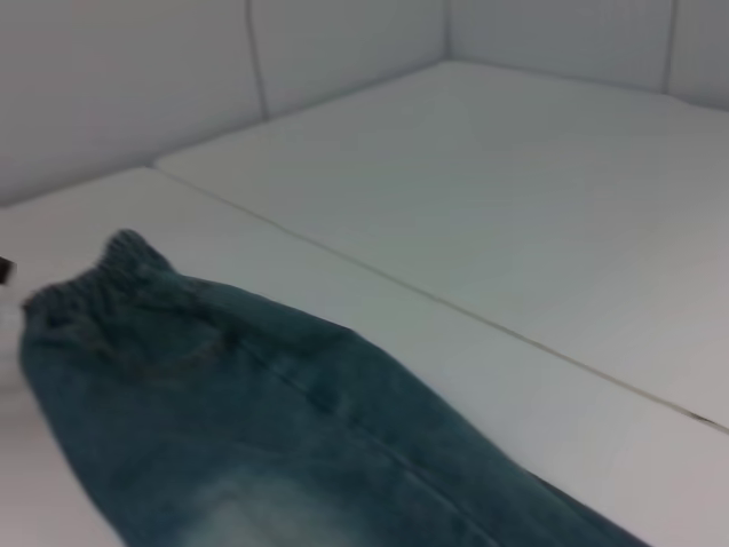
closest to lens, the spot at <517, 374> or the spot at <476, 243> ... The spot at <517, 374>
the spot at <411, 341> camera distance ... 51.7 centimeters
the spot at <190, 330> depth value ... 52.0 centimeters
